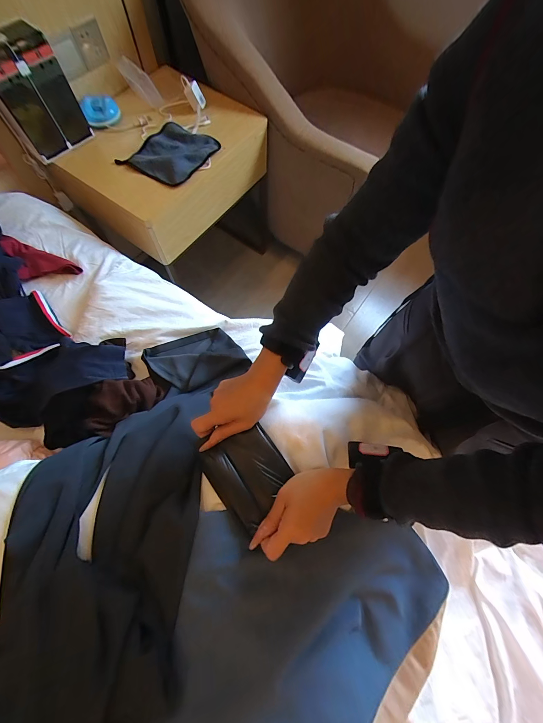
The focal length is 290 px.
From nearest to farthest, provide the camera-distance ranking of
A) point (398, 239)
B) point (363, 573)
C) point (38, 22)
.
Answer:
1. point (398, 239)
2. point (363, 573)
3. point (38, 22)

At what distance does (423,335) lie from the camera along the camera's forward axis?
1.372ft

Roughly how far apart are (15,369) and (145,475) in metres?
0.45

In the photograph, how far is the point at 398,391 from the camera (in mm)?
612

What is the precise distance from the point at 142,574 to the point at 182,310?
52.4cm

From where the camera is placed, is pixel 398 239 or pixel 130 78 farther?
pixel 130 78

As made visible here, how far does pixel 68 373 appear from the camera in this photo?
1.877ft

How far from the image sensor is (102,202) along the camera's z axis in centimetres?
82.6

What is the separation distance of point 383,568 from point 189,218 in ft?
3.10

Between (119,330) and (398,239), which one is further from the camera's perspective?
(119,330)

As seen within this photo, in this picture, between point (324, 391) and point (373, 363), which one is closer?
point (324, 391)

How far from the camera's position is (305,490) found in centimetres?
35.2

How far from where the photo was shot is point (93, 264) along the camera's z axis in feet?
2.51

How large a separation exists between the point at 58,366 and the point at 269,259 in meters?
1.13

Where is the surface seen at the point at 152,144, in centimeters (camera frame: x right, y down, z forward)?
(-34.4, -62.6, 83.6)

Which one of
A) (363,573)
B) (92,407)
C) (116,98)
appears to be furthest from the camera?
(116,98)

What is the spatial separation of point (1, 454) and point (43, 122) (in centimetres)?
82.3

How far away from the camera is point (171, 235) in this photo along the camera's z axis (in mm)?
858

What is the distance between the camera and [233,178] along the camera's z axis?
930 mm

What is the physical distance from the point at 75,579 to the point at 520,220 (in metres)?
0.55

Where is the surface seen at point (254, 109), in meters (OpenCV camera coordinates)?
(-0.052, -0.788, 0.907)

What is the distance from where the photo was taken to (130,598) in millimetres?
339

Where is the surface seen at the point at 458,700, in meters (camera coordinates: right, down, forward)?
(0.303, 0.549, 0.470)
